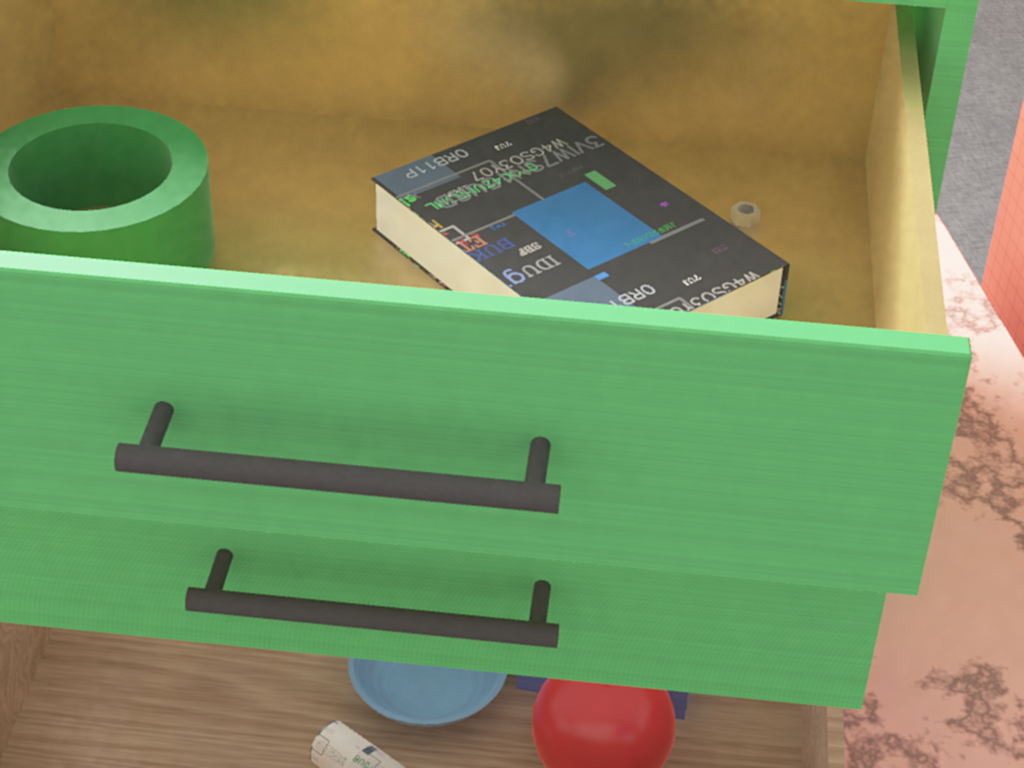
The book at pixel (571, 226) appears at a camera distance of 0.90 m.
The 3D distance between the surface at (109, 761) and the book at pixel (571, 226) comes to 0.40 m.
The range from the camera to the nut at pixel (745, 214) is 0.95 m.
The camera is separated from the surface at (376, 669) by 1.08 m.
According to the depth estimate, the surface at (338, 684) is 1.08 m from the camera.
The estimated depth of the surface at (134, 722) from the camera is 1.06 m.
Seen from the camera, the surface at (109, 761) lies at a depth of 1.04 m.
